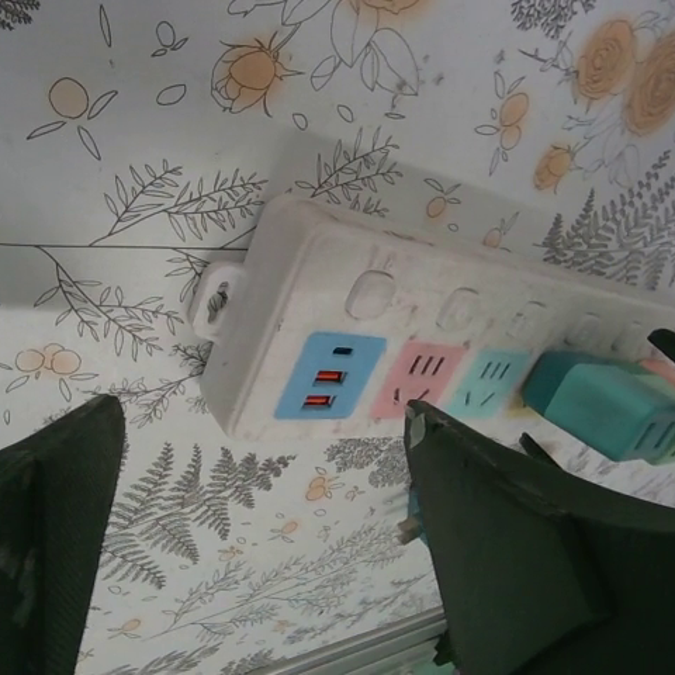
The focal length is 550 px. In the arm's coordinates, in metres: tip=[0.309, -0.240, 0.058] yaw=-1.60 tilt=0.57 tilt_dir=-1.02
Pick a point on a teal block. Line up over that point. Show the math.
Teal block: pixel (602, 404)
Spot straight below the gripper: (219, 354)
Gap right in the image ≈ 0.138 m
Gap up in the image ≈ -0.040 m
Image right, in the arm's axes = (cos(yaw), sin(yaw)) = (cos(-1.60), sin(-1.60)) = (-0.029, -1.000)
Image up, in the arm's axes = (-sin(yaw), cos(yaw)) = (1.000, -0.029)
Move = gap right * image right + gap up * image up = 0.138 * (-0.029, -1.000) + (-0.040) * (1.000, -0.029) = (-0.044, -0.137) m
Goal = tip + move = (0.309, -0.240) + (-0.044, -0.137) = (0.265, -0.377) m
Distance to move = sqrt((-0.044)^2 + (-0.137)^2) = 0.144 m
Already lined up (within 0.02 m)? 0.144 >= 0.02, so no
